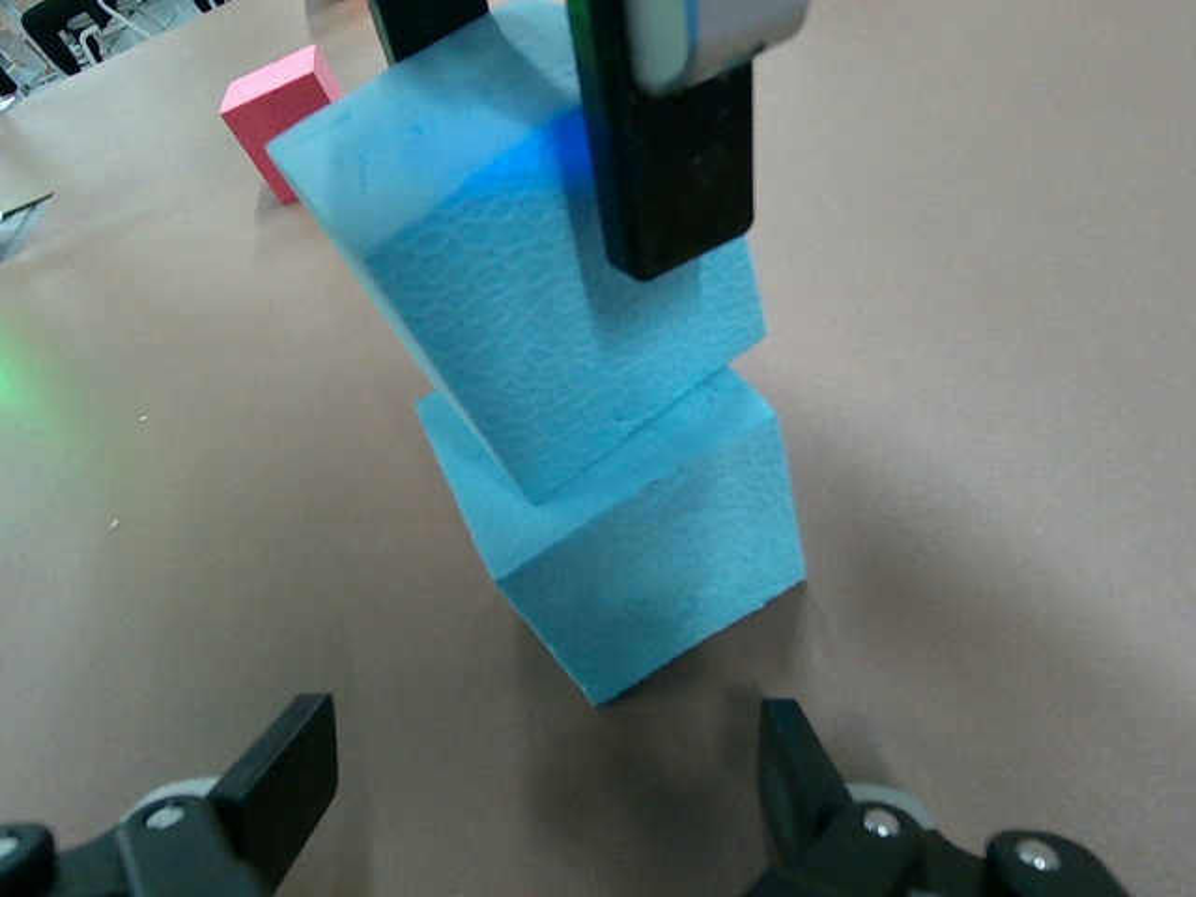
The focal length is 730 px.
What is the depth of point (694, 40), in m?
0.073
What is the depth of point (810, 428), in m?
0.203
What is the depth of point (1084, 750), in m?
0.134
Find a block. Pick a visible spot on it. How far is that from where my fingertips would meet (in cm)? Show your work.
Where the fingertips would meet: pixel (555, 714), depth ≈ 16.4 cm
Block: pixel (666, 542), depth ≈ 14.2 cm
Ahead = object depth − fingertip depth = 14.2 − 16.4 = -2.2 cm
Right of the fingertips ≈ 2.3 cm
Down from the fingertips ≈ -4.2 cm
Total distance = √(ahead² + right² + down²) = √((-2.2)² + 2.3² + (-4.2)²) = 5.3 cm
